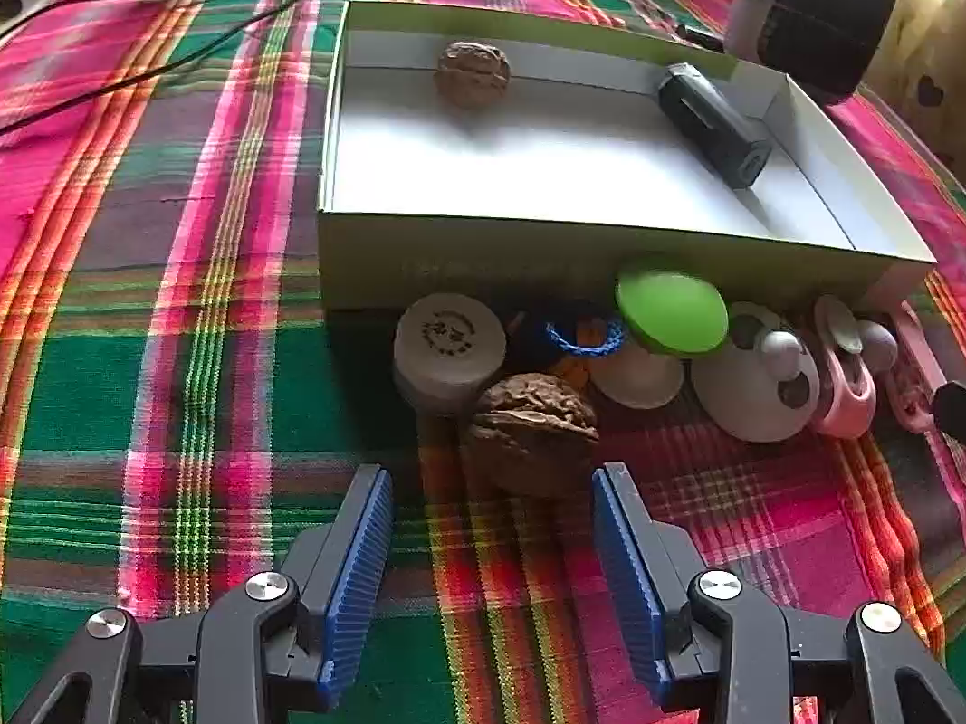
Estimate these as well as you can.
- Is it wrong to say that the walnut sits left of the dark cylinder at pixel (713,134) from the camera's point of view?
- No
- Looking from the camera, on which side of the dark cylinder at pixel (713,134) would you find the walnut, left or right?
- Left
